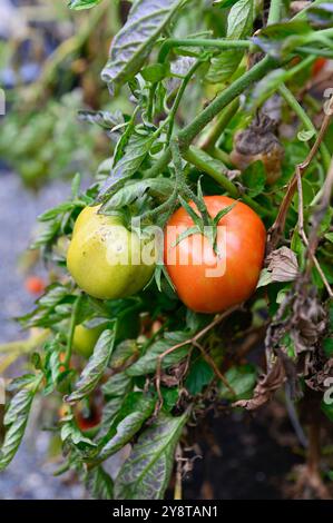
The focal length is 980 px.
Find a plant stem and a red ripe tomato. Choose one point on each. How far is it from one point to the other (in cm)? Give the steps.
Plant stem: pixel (214, 110), depth ≈ 57.0 cm
Red ripe tomato: pixel (213, 269), depth ≈ 59.5 cm
Gap across the image ≈ 9.3 cm
Depth gap = 59.5 - 57.0 = 2.5 cm
Total distance = √(gap across the image² + depth gap²) = √(9.3² + 2.5²) = 9.6 cm
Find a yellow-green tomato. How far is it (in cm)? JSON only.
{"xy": [108, 256], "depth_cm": 59.8}
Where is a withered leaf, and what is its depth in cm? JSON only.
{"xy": [265, 387], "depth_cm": 58.6}
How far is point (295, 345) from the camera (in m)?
0.541
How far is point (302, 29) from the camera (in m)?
0.510
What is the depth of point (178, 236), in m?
0.594
